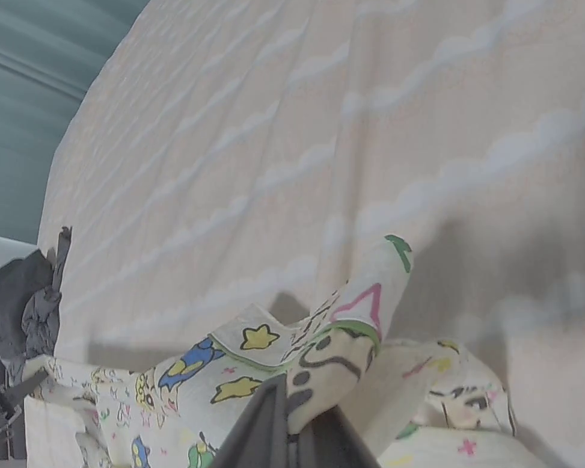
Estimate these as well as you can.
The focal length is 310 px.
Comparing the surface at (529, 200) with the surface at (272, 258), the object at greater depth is the surface at (272, 258).
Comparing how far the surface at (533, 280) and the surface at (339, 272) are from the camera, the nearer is the surface at (533, 280).
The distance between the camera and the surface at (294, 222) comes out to 220 millimetres.
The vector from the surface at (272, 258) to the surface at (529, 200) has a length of 167 millimetres.
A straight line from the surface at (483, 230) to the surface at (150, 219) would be 361 millimetres long.
